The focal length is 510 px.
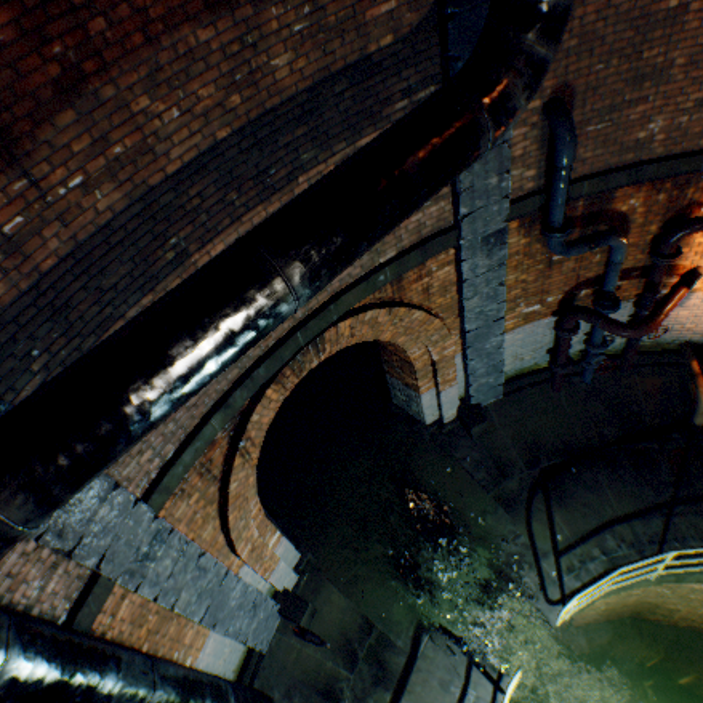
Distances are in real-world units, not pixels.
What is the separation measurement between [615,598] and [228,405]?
924 cm

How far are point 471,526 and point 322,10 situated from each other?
8178 mm

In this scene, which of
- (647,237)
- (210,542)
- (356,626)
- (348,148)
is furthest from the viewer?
(356,626)

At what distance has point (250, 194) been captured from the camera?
4.61 meters

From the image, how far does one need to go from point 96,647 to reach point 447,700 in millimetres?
5649

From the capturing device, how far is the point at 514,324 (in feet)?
28.5

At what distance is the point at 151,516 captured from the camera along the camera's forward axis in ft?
16.5

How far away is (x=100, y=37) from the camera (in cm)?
310

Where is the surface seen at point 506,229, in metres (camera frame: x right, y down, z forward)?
(1.98, -1.60, 6.69)

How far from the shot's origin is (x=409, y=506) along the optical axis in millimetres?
9826

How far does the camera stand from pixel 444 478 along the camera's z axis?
388 inches

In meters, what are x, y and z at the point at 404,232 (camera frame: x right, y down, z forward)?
(0.62, -1.47, 6.24)

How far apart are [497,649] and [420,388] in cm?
414

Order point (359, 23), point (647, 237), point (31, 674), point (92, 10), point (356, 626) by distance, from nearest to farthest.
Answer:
point (92, 10) → point (31, 674) → point (359, 23) → point (647, 237) → point (356, 626)

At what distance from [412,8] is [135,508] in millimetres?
5224

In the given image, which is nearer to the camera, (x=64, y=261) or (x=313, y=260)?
(x=313, y=260)

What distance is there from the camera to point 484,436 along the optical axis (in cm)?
987

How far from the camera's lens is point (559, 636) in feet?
44.3

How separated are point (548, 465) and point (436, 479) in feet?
6.46

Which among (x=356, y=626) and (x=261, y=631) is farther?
(x=356, y=626)

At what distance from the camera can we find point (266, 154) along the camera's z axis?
4491 mm

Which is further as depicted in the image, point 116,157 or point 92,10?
point 116,157

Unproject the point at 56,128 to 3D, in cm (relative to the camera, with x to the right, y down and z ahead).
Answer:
(-197, -149, 316)
